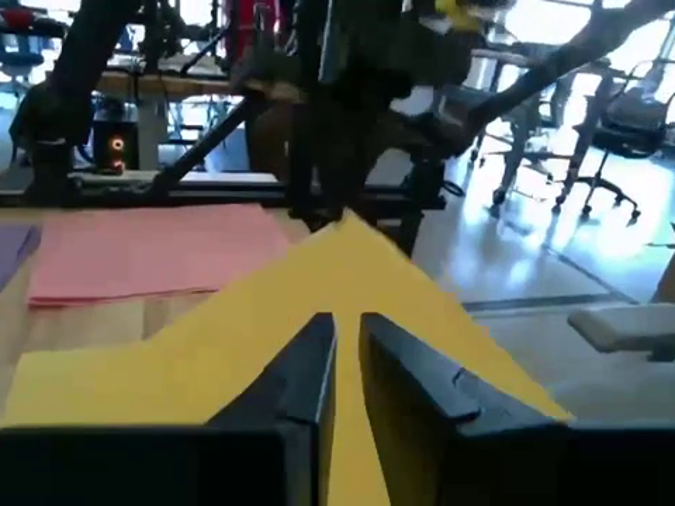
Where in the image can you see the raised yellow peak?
(345, 260)

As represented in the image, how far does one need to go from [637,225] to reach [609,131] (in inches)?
28.19

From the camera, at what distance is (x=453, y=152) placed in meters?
0.373

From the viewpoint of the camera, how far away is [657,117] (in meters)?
3.360

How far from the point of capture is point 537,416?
2.49 inches

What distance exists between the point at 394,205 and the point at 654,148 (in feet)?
11.399

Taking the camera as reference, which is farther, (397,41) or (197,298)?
(197,298)

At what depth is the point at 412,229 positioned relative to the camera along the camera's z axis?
84.6 centimetres

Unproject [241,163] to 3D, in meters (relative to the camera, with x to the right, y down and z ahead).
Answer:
(-0.644, -0.592, 3.002)

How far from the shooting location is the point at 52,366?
362 millimetres

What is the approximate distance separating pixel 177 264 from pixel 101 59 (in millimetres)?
269

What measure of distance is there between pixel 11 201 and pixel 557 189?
3.641 m

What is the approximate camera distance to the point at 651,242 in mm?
3162

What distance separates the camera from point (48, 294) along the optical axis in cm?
44.2

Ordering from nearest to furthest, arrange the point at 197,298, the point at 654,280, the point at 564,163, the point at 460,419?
the point at 460,419
the point at 197,298
the point at 654,280
the point at 564,163

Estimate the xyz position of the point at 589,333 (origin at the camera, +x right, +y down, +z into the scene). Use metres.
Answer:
(0.429, 0.138, 0.795)

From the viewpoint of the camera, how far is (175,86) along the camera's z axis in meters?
2.169

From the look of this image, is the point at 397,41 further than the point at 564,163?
No
